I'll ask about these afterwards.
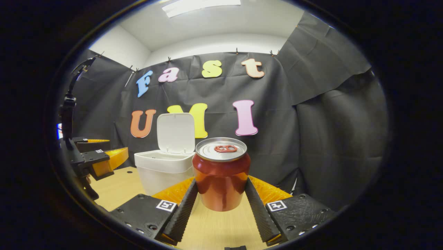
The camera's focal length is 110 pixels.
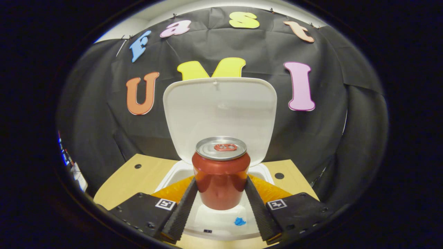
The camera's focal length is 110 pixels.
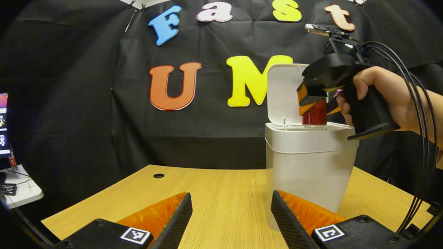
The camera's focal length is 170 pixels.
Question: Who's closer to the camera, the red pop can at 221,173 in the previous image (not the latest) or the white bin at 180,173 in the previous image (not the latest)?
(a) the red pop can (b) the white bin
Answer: a

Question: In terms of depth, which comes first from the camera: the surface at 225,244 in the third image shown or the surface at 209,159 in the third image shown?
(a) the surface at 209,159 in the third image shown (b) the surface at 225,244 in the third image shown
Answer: b

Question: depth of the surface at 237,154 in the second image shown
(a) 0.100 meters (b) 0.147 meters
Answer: a

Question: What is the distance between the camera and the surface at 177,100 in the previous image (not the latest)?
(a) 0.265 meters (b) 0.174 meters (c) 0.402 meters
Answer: b

